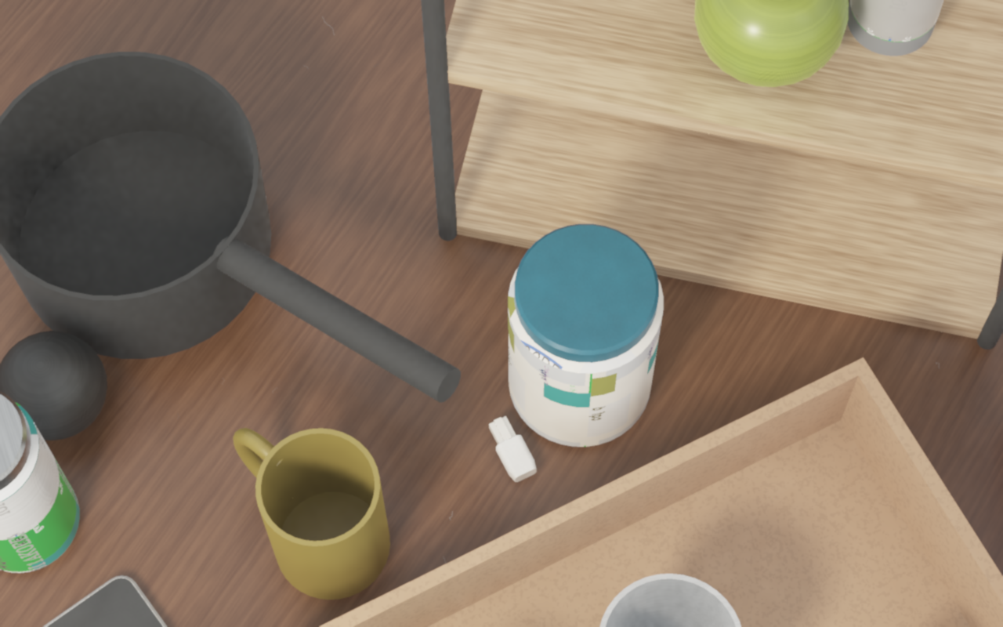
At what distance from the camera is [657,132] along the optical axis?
4.490 ft

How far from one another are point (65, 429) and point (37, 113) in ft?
0.67

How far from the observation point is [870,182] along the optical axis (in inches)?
53.26

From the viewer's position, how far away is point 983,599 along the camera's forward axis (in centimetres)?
119.9

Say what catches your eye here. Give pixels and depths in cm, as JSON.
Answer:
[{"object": "ball", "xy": [55, 382], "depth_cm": 124.4}, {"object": "jar", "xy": [583, 334], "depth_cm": 116.7}]

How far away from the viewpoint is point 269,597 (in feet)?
4.12

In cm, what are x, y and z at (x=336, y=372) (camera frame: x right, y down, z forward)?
(-10.4, 3.7, 131.5)

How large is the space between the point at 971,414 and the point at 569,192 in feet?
0.95

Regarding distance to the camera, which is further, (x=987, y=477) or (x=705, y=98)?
(x=987, y=477)

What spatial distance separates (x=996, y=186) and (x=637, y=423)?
0.28 meters

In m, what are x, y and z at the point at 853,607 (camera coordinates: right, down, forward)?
(0.210, 0.175, 1.248)

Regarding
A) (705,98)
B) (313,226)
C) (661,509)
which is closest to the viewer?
(705,98)

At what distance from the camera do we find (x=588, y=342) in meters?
1.17

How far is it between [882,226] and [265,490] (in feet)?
1.43

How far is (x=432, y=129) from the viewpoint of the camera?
1.22 metres

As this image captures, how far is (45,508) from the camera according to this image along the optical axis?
119.8 cm

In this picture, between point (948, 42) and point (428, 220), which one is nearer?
point (948, 42)

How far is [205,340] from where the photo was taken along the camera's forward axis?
1.32 metres
